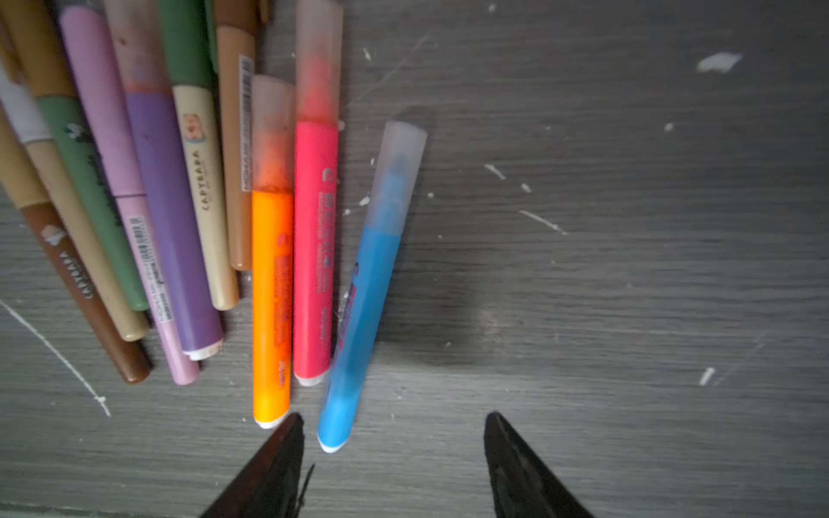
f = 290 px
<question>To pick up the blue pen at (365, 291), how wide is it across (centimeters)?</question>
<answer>A grasp on the blue pen at (365, 291) requires a jaw opening of about 1.4 cm.</answer>
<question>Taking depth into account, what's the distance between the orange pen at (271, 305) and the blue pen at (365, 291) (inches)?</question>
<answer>The Euclidean distance from the orange pen at (271, 305) to the blue pen at (365, 291) measures 1.5 in.</answer>
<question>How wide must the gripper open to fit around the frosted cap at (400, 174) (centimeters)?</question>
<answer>The frosted cap at (400, 174) measures 1.5 cm across.</answer>
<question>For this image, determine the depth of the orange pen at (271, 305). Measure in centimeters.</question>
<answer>The distance from the camera to the orange pen at (271, 305) is 11.3 cm.</answer>
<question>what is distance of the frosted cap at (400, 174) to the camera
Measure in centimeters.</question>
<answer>The z-distance from the camera to the frosted cap at (400, 174) is 10.3 cm.</answer>
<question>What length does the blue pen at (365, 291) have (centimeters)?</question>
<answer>End to end, the blue pen at (365, 291) spans about 12.9 cm.</answer>
